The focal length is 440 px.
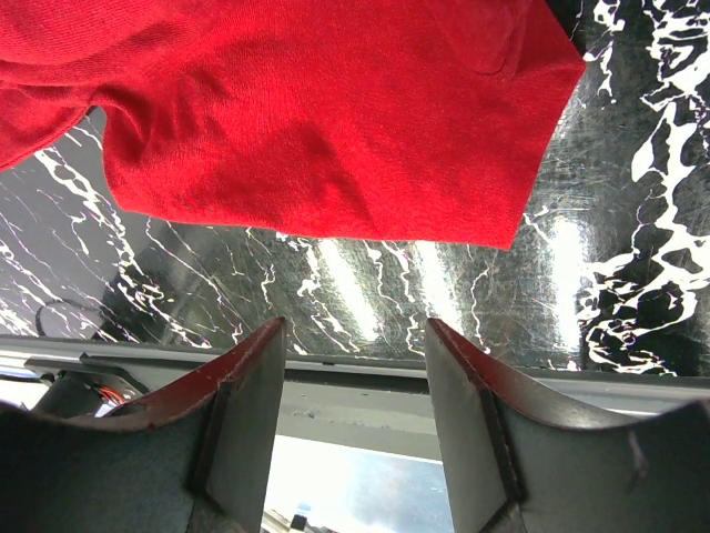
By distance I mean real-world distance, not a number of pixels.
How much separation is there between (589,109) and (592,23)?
0.028 m

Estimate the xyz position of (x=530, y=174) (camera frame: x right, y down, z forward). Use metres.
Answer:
(0.066, -0.037, 0.167)

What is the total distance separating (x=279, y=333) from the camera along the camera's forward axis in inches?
5.43

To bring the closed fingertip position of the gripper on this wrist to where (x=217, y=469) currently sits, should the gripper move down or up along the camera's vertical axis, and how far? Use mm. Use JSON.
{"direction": "down", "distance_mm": 17}

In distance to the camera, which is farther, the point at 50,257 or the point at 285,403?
the point at 285,403

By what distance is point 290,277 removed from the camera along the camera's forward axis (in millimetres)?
271

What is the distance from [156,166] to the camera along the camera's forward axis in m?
0.184

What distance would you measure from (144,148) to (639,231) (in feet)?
0.690

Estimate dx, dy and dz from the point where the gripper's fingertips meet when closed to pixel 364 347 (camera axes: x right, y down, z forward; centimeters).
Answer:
(0.5, 3.4, 15.7)

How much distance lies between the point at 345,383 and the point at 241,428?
267 mm

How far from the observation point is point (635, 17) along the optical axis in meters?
0.127

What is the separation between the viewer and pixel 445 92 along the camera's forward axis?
0.156 m

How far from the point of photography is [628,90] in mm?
141

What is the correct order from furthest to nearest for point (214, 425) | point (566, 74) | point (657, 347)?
point (657, 347) > point (566, 74) > point (214, 425)

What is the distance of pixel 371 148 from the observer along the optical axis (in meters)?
0.178

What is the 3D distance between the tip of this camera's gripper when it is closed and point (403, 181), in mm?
68

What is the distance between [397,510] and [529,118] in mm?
577

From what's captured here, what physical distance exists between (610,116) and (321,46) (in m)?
0.105

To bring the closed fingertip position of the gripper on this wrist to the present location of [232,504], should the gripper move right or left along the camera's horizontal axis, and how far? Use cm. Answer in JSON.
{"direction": "left", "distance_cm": 2.4}

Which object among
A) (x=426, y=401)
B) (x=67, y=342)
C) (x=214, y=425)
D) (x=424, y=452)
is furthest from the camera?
(x=67, y=342)

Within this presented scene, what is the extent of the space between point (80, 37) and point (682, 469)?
0.209 meters

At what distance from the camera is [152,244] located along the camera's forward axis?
289mm

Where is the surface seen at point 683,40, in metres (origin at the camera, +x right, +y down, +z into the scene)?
(0.096, -0.068, 0.127)

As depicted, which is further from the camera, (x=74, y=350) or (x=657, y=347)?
(x=74, y=350)

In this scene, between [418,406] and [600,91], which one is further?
[418,406]

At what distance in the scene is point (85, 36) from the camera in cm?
16.0

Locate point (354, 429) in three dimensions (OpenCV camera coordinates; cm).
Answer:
(-0.5, 15.0, 41.2)
